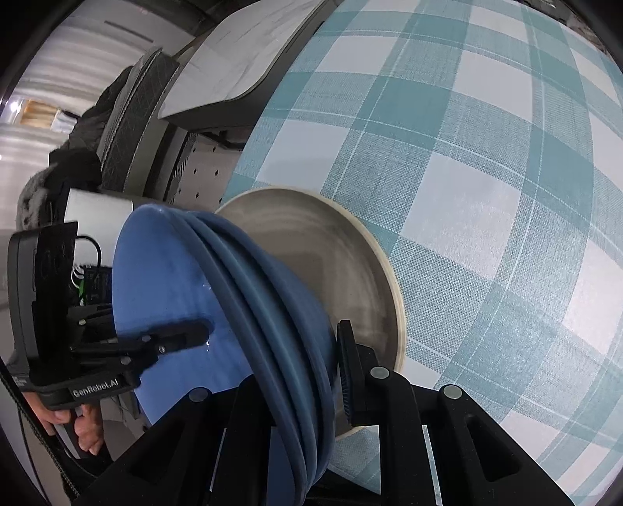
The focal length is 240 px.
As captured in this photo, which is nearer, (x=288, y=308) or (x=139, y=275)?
(x=288, y=308)

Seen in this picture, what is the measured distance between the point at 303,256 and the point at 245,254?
0.120 m

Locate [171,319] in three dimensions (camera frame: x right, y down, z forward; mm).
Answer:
(-116, 38, 154)

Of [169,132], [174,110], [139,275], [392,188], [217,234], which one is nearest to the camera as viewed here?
[217,234]

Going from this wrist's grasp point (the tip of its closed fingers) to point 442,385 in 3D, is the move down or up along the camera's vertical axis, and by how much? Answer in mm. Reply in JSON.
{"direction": "down", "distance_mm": 59}

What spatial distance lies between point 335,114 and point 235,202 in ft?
0.442

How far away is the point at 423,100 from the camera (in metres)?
0.170

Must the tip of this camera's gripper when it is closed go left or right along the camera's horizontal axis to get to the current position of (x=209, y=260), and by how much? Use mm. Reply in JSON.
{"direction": "left", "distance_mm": 33}

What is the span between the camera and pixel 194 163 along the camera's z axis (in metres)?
1.007

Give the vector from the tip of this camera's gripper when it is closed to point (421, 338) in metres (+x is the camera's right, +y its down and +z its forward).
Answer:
(0.077, 0.017, 0.045)

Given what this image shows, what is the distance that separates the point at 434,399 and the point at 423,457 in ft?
0.107

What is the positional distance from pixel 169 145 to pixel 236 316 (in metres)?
1.538

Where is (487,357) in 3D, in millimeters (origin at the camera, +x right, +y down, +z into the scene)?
(132, 70, 149)

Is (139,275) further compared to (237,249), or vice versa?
(139,275)

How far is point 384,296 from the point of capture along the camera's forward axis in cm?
16.2

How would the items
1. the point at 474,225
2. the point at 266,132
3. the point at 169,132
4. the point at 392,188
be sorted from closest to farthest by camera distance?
1. the point at 474,225
2. the point at 392,188
3. the point at 266,132
4. the point at 169,132

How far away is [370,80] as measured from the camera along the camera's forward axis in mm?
191

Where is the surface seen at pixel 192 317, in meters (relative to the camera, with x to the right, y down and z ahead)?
(-0.101, 0.037, 0.163)

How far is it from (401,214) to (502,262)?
0.093 m

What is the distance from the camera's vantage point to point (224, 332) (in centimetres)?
17.0

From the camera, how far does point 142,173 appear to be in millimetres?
988

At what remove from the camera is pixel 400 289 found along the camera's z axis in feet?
0.597

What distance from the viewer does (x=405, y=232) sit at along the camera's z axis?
18.1 centimetres

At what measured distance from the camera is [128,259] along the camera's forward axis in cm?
12.4

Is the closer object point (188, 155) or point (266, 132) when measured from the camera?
point (266, 132)

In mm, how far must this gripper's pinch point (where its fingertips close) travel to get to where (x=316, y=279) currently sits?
72

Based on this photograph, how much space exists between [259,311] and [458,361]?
169 millimetres
